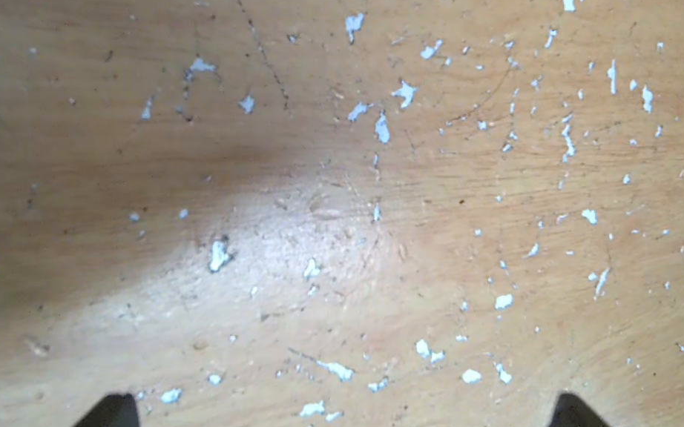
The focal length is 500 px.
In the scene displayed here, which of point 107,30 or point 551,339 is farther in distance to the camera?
point 551,339

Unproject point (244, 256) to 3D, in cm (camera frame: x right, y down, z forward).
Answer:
(-2.7, 1.0, 13.8)

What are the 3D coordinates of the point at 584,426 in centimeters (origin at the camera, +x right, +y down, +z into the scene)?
(4.0, 3.2, 9.1)

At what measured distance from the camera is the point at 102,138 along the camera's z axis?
111 millimetres

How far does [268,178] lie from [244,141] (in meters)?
0.012

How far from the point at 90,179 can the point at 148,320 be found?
0.038m

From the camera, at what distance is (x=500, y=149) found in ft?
0.562

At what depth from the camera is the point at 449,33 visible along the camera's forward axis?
0.481ft

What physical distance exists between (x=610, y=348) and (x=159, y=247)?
20.9cm

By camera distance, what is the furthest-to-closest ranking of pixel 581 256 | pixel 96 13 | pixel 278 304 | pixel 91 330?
pixel 581 256, pixel 278 304, pixel 91 330, pixel 96 13

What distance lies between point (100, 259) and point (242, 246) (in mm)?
36

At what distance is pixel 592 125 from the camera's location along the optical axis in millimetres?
191

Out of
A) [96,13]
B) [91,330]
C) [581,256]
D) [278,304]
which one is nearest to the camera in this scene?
[96,13]

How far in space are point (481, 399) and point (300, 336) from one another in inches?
3.53

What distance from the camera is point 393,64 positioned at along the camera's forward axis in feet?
0.462

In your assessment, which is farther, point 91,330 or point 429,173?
point 429,173

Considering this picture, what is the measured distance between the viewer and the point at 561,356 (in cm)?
22.6

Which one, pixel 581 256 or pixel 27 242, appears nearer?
pixel 27 242

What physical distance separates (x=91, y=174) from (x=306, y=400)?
94 mm

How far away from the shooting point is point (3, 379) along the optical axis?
0.119 m

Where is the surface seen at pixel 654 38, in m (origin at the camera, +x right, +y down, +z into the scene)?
(0.121, -0.065, 0.192)

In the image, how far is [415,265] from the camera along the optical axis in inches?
6.67

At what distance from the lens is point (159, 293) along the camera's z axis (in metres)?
0.130
